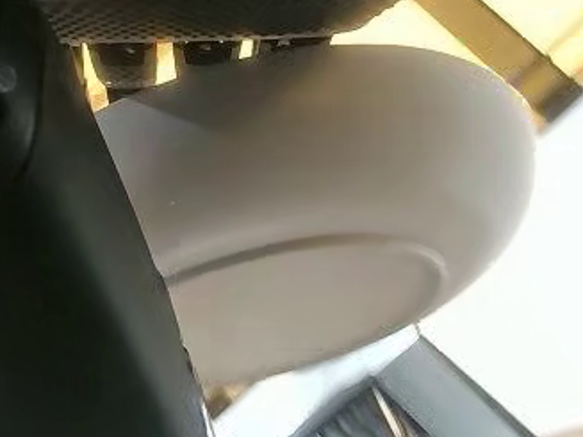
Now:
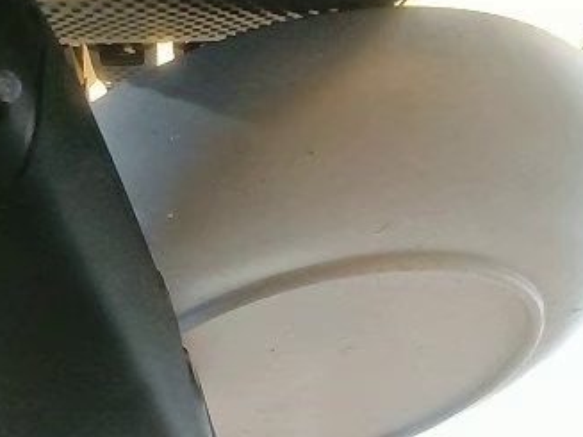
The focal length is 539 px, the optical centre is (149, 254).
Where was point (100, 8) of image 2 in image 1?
on the gripper
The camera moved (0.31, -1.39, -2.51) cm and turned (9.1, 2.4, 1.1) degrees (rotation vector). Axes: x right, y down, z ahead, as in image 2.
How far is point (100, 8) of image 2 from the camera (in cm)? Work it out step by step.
Same point in image 1: it moves with the camera, so can't triangulate
Depth by eye ≈ 6.9 cm
